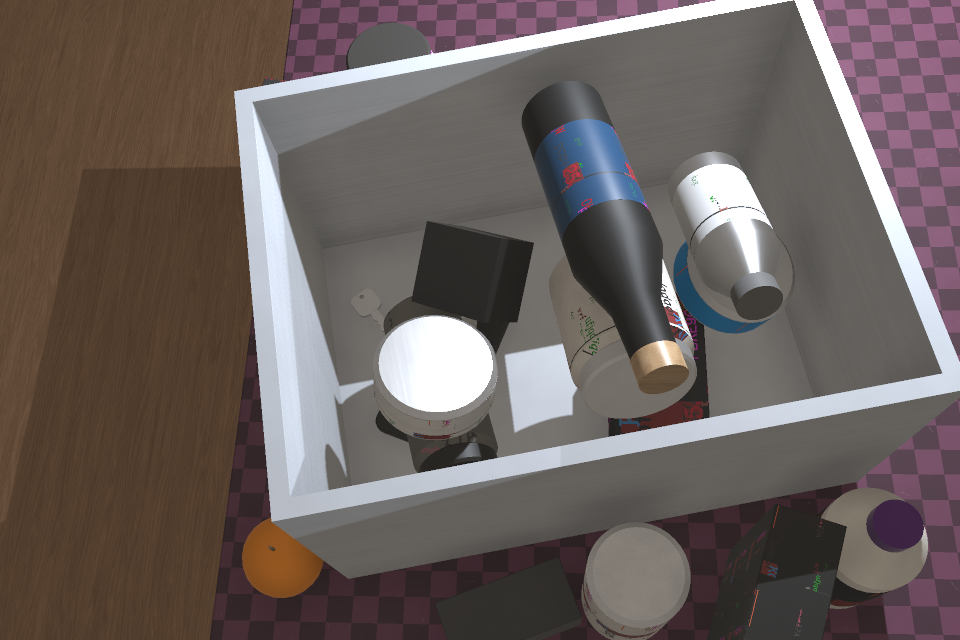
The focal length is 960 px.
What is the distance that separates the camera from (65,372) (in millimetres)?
1590

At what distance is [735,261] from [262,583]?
40.4 centimetres

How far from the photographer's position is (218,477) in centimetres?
150.0

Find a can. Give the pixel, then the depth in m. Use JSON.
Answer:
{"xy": [634, 581], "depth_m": 0.605}

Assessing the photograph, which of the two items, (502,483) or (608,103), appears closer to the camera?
(502,483)

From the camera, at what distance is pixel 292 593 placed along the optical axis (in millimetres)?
705

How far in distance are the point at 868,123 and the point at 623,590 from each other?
1.668 feet

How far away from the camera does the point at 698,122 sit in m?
0.772

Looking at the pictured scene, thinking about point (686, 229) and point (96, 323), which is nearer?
point (686, 229)

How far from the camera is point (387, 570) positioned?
0.735 meters

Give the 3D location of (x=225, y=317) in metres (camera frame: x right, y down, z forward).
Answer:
(-0.428, -0.004, 1.609)

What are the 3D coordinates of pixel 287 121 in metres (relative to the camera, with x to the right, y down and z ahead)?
(-0.136, -0.141, 0.678)

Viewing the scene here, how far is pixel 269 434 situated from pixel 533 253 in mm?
348

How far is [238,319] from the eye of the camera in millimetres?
1606

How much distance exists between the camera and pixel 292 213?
0.729m

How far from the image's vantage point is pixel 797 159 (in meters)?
0.705

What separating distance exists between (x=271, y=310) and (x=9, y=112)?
1.491 meters

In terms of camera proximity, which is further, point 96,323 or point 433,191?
point 96,323
